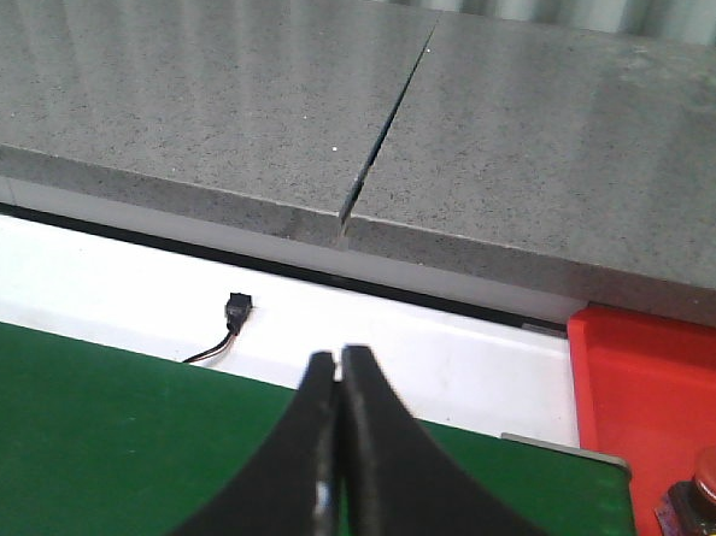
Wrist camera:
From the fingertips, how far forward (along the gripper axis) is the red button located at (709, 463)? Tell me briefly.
Estimated 19.5 centimetres.
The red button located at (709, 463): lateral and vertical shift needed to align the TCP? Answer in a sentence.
Jog 22.3 centimetres to the right and 18.7 centimetres down.
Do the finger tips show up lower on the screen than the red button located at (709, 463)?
No.
